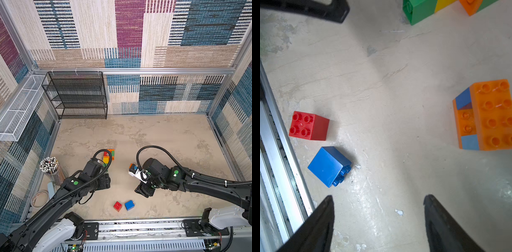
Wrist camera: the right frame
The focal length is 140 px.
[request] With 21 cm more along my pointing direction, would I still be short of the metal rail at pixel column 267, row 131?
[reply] no
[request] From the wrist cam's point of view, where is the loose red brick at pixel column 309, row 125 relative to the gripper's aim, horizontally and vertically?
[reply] 9.3 cm to the left; 0.5 cm up
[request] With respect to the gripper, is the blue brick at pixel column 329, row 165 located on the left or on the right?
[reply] left
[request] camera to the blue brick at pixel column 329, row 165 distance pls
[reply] 18.0 cm
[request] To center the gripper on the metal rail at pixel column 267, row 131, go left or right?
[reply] left
